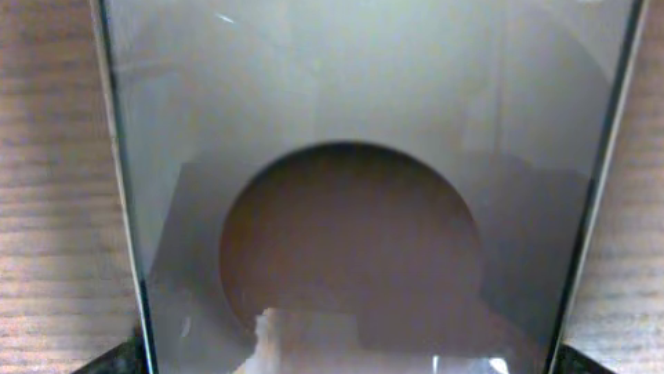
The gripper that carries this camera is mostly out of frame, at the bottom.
As seen by the hand camera, should the hand move up or down to line up on the phone at (356, 127)? -> up
